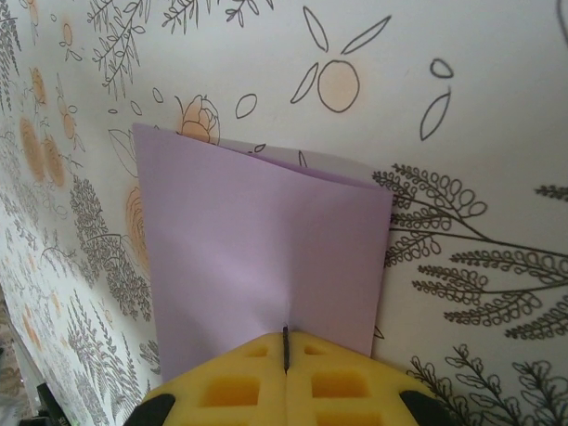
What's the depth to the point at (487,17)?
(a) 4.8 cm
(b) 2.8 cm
(a) 4.8 cm
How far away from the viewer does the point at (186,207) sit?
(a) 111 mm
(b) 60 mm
(a) 111 mm
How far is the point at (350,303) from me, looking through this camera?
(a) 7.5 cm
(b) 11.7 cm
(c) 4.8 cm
(a) 7.5 cm
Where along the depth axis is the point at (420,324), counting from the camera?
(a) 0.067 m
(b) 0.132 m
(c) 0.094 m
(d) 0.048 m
(a) 0.067 m
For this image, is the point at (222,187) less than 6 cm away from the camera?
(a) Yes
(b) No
(b) No
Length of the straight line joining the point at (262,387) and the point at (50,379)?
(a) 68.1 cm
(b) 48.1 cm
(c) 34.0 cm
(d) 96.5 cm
(b) 48.1 cm
